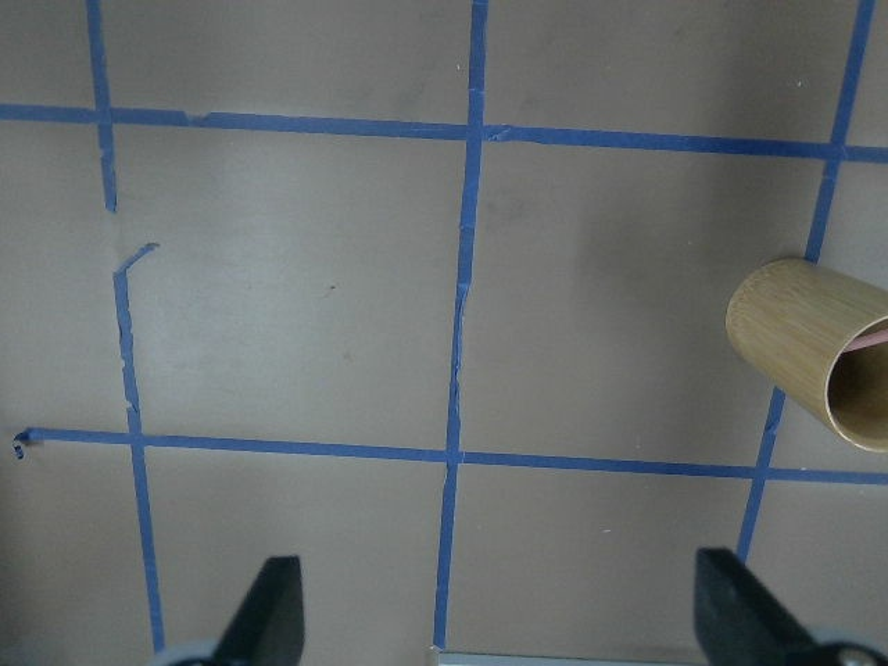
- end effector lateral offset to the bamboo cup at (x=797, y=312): 19.2 cm right
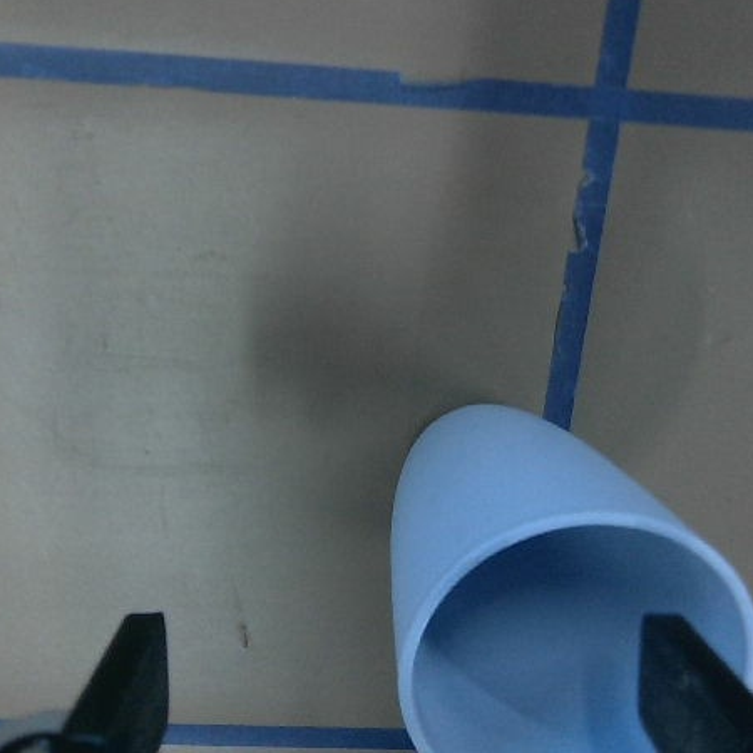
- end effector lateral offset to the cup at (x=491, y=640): 3.3 cm right
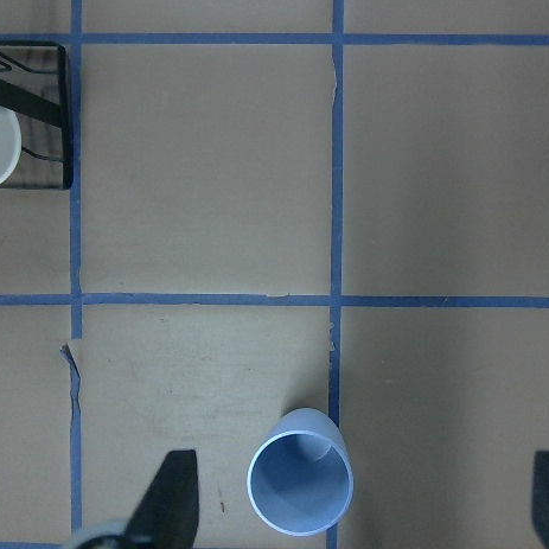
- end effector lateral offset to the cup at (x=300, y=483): 3.0 cm left
